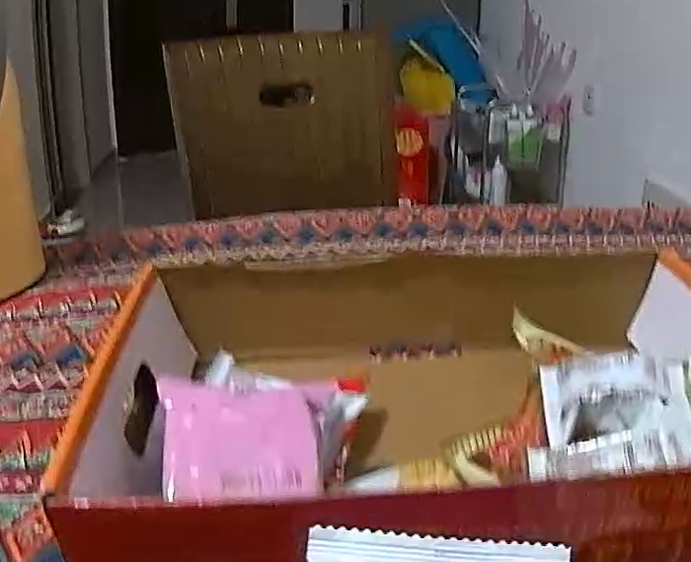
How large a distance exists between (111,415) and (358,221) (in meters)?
0.443

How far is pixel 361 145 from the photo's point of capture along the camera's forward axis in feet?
4.242

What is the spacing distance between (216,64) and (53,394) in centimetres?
87.5

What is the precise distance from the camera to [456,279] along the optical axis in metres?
0.457

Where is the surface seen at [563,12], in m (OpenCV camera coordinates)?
(0.639, -0.859, 2.127)

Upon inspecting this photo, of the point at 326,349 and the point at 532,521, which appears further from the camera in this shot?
the point at 326,349

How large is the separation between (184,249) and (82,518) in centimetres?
46.7

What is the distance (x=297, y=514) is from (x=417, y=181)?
1869 mm

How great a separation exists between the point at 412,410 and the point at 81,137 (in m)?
4.053

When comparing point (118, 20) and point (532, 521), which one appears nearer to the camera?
point (532, 521)

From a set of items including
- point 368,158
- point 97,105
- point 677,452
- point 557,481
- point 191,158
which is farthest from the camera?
point 97,105

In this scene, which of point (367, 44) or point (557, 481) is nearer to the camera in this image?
point (557, 481)

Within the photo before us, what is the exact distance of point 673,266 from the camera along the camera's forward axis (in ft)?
1.430

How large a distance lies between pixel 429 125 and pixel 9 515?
193.8 cm

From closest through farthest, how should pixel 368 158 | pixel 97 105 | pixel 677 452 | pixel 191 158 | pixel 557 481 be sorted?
1. pixel 557 481
2. pixel 677 452
3. pixel 191 158
4. pixel 368 158
5. pixel 97 105

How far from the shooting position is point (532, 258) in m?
0.454

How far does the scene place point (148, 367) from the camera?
0.384m

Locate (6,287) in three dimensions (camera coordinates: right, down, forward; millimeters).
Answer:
(-298, -5, 603)

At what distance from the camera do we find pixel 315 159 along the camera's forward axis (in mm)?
1269

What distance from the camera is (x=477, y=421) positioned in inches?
15.74

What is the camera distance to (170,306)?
0.449 m

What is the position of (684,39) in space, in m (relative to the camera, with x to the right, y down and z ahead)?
(0.712, -0.562, 1.442)

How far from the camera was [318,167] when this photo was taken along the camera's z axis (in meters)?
1.273
